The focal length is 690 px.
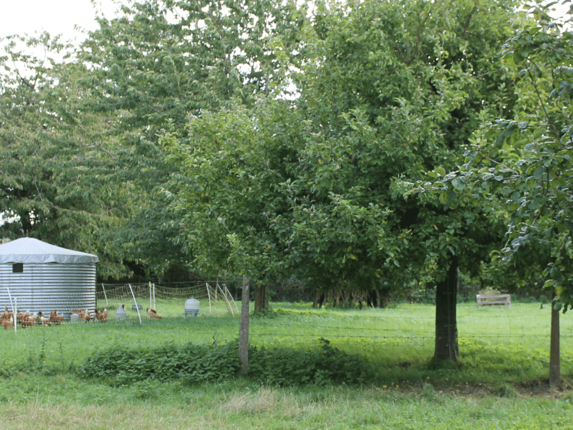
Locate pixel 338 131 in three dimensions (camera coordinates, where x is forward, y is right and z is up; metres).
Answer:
(9.86, 0.76, 1.19)

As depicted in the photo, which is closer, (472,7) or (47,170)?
(472,7)

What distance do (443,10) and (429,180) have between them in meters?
2.49

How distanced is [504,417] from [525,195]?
14.1ft

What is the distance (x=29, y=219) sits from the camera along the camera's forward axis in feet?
104

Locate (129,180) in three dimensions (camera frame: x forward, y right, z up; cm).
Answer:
(2120, -479, 104)

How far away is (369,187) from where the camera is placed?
9.48 metres

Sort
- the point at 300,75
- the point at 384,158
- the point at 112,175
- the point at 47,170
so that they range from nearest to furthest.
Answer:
1. the point at 384,158
2. the point at 300,75
3. the point at 112,175
4. the point at 47,170

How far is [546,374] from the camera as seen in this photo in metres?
10.8

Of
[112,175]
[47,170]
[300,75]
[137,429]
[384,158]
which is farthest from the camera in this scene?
[47,170]

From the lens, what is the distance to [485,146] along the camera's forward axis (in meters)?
5.61

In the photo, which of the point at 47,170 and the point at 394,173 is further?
the point at 47,170

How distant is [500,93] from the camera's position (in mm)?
9923

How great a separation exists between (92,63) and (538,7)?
81.4ft

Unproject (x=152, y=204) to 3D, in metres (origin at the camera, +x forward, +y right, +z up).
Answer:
(21.33, -4.11, 0.31)

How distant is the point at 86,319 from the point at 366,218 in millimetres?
15707

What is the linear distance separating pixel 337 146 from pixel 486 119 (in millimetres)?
1949

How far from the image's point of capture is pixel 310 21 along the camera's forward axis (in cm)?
1121

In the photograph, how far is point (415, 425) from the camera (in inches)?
274

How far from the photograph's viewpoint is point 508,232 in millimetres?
4453

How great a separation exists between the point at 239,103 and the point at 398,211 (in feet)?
17.7

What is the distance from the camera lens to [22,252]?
2239 centimetres

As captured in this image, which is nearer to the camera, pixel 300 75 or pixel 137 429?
pixel 137 429
